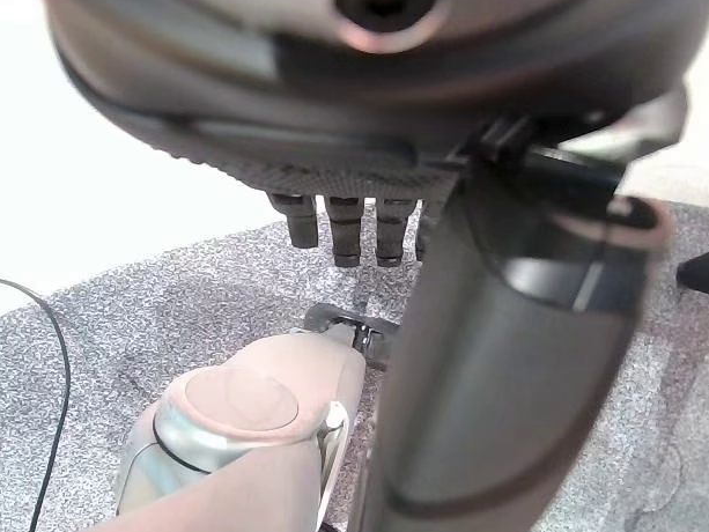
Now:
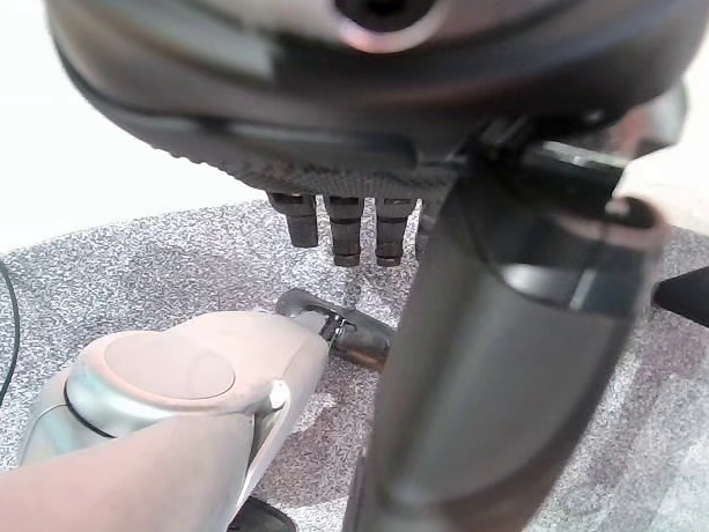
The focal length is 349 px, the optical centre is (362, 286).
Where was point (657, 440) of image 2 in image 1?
[699, 423]
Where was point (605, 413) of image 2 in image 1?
[643, 400]
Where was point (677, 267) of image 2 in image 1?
[699, 246]
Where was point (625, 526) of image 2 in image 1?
[675, 515]
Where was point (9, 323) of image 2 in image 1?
[56, 360]
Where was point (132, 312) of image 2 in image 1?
[169, 340]
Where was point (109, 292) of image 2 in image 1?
[147, 322]
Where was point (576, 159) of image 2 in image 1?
moved
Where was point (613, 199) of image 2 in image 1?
on the gripper
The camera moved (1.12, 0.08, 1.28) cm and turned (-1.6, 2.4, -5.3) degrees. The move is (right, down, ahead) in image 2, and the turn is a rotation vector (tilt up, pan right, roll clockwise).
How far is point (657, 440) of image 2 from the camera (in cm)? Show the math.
Same point in image 1: (699, 423)
Lens distortion: small
Without the rotation = (699, 423) rotated by (1.6, -2.4, 5.3) degrees = (656, 435)
Parallax in y = 435 - 440 = -5 px, too small to triangulate
Depth ~ 56.2 cm
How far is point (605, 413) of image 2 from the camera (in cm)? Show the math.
Same point in image 1: (643, 400)
Lens distortion: small
Without the rotation = (643, 400) rotated by (1.6, -2.4, 5.3) degrees = (607, 410)
Parallax in y = 410 - 413 = -3 px, too small to triangulate
Depth ~ 55.0 cm
